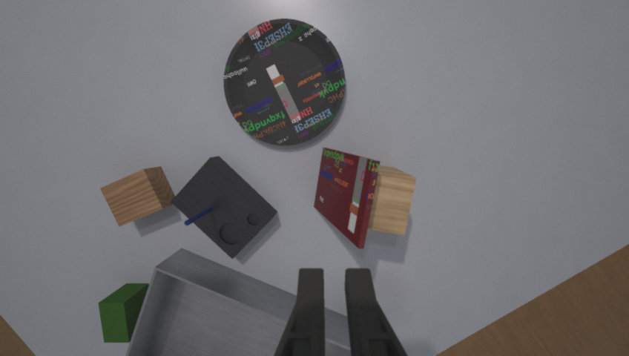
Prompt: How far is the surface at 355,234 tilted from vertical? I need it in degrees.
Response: approx. 22 degrees

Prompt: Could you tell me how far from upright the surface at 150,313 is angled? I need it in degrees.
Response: approx. 0 degrees

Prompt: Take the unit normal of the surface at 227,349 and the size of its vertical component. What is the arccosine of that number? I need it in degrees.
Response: approx. 0 degrees

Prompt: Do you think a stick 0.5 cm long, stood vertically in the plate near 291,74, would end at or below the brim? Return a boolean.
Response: true

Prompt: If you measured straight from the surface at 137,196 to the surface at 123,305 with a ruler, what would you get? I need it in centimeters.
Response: approx. 13.7 cm

